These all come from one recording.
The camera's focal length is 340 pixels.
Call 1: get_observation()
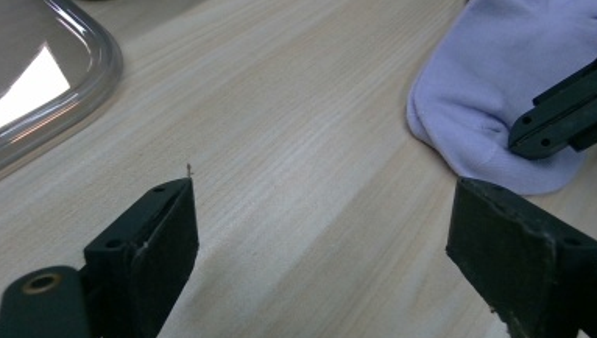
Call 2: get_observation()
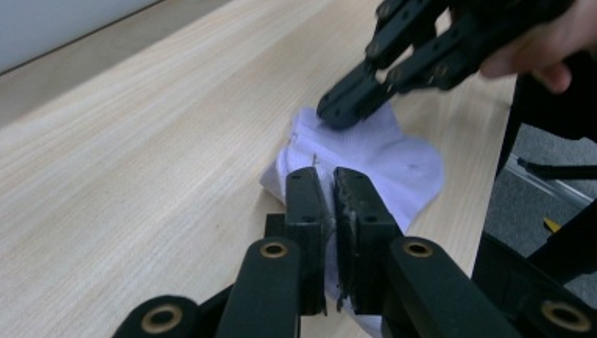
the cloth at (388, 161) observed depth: 0.209m
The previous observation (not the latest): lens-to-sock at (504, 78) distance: 0.178m
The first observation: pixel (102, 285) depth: 0.063m
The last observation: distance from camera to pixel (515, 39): 0.166m
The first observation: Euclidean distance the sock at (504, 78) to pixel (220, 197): 0.157m
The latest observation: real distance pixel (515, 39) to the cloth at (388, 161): 0.089m
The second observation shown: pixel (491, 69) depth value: 0.176m
